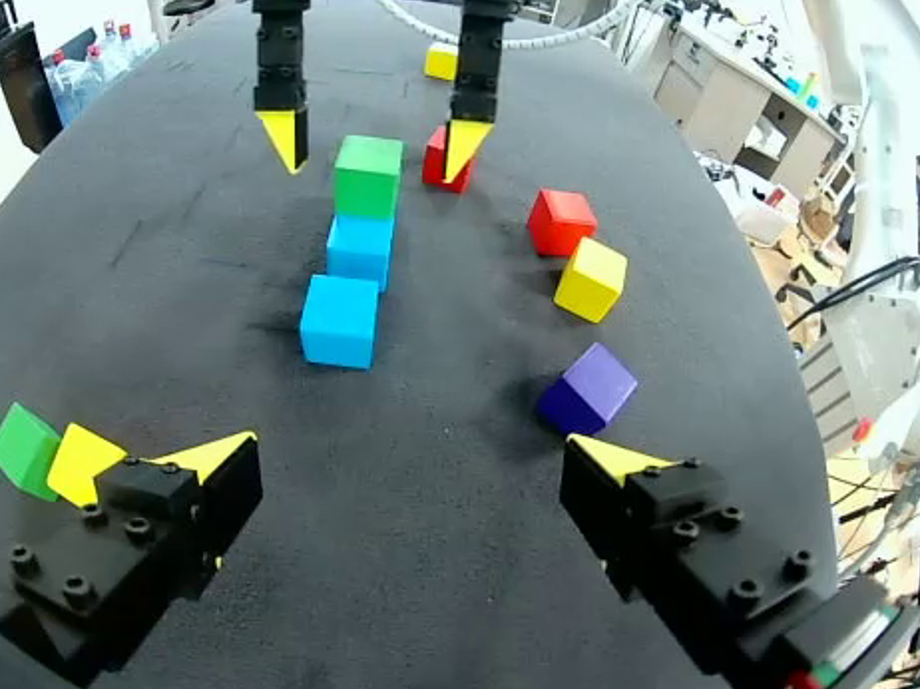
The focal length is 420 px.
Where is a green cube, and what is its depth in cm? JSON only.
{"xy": [371, 160], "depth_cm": 19.3}
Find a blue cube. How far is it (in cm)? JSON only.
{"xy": [339, 313], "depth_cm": 17.5}
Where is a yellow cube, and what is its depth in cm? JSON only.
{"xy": [592, 283], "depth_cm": 20.7}
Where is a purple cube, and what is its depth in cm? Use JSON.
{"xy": [592, 393], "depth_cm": 16.4}
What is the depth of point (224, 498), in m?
0.076
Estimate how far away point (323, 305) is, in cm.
17.6
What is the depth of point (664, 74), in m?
1.652
